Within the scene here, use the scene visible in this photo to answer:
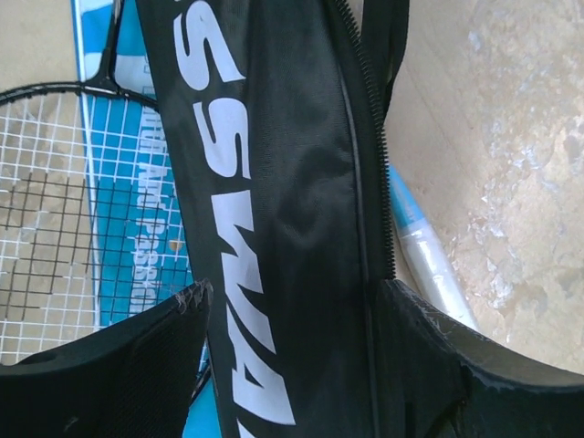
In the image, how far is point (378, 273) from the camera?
5.40 inches

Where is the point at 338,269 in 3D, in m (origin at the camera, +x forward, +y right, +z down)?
(0.142, 0.017, 0.018)

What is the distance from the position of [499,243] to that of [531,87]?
0.13 meters

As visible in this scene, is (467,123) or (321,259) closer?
(321,259)

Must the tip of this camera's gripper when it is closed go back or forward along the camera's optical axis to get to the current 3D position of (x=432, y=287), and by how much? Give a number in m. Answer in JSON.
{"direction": "forward", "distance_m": 0.109}

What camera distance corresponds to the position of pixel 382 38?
0.29 m

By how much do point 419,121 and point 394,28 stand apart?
7.5cm

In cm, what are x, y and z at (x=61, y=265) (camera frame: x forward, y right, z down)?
(26.1, -14.7, 3.0)

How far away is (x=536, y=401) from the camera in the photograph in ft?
0.15

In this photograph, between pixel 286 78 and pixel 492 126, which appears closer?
pixel 286 78

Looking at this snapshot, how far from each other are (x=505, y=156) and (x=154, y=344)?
28.4 centimetres

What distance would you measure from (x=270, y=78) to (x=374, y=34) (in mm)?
181

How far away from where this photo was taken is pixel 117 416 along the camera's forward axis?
0.266ft

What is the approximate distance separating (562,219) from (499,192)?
0.05 meters

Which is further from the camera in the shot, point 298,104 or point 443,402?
point 298,104

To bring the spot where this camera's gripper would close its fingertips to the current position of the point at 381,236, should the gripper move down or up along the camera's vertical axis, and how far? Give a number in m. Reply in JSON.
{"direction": "up", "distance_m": 0.020}

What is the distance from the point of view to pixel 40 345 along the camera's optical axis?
0.26m

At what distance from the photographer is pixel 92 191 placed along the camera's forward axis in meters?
0.27

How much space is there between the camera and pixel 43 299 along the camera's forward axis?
0.848 ft

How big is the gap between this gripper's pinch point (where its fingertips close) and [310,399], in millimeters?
47

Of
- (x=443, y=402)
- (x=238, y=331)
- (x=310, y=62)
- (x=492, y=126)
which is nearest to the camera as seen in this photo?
(x=443, y=402)

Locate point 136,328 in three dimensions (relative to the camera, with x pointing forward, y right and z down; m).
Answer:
(0.097, -0.037, 0.026)

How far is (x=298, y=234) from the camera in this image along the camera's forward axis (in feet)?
0.48

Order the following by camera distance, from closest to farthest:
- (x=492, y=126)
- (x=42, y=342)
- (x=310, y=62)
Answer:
(x=310, y=62) < (x=42, y=342) < (x=492, y=126)

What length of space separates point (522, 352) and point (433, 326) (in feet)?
0.76

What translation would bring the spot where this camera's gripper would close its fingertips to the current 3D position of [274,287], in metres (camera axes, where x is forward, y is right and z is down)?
(0.007, -0.011, 0.001)

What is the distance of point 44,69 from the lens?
0.980 ft
